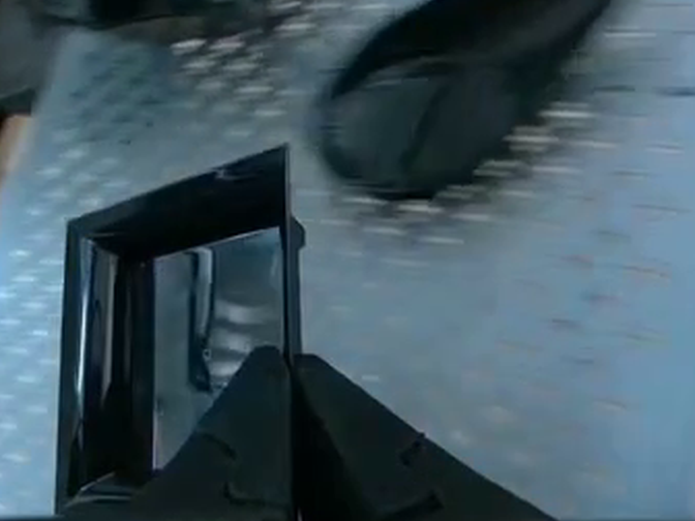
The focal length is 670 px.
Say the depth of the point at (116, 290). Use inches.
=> 5.8 in
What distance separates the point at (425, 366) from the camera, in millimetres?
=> 185 mm
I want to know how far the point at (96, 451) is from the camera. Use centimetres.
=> 13.7 cm
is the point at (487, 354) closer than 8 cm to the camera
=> No
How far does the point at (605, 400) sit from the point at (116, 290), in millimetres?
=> 120 mm
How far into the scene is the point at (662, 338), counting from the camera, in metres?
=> 0.174 m
